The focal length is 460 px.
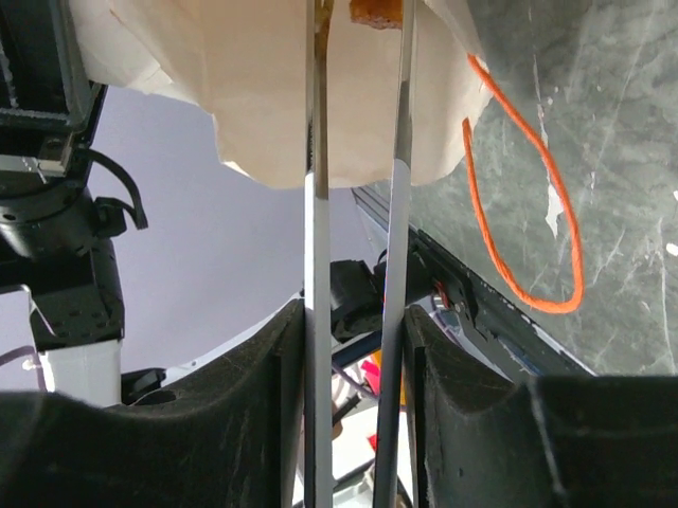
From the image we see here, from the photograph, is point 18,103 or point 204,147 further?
point 204,147

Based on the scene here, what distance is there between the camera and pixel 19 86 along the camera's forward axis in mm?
203

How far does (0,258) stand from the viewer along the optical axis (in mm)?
298

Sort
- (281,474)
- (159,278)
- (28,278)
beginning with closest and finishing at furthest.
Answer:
(281,474) → (28,278) → (159,278)

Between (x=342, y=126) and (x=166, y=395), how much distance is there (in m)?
0.199

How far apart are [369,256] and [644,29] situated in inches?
28.55

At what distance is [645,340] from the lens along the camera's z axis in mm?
245

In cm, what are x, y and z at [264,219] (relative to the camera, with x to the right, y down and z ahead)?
(-12.4, -5.8, 78.8)

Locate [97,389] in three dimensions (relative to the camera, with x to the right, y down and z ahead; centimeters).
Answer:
(-19.3, 11.0, 38.6)

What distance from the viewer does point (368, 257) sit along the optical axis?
0.882 metres

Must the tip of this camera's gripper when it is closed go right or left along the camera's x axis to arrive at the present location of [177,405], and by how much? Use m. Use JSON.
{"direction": "left", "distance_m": 0.029}

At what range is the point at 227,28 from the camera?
23.1 cm

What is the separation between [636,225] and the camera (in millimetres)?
214

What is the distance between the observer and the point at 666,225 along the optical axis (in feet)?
0.644

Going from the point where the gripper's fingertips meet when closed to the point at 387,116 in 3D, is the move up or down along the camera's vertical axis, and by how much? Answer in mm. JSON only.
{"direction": "up", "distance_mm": 93}

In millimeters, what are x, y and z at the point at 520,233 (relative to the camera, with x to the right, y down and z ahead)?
(133, -15, 326)

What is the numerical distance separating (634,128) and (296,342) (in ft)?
0.582

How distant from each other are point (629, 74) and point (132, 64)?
220mm

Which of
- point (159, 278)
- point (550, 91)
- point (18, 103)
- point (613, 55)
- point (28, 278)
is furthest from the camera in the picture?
point (159, 278)

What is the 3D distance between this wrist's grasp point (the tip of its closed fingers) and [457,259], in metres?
0.355

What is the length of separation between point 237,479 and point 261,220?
736 millimetres

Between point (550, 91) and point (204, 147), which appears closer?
point (550, 91)

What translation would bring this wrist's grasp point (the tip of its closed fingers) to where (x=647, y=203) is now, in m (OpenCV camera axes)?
(0.137, -0.041, 0.052)

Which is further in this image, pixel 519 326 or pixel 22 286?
pixel 519 326

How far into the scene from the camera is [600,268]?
25.7cm

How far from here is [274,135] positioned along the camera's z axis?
9.62 inches
